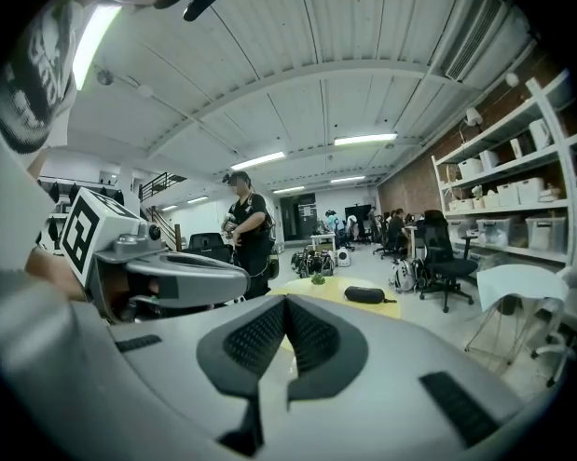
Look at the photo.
Estimate how far from the lens the case at (363, 294) is. No need to be exact. Not visible? Then just say 'skip'. -> 0.5 m
How far back from the lens is the surface at (260, 107)? No need to be exact. -> 1.6 m
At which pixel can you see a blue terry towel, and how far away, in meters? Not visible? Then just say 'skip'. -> skip
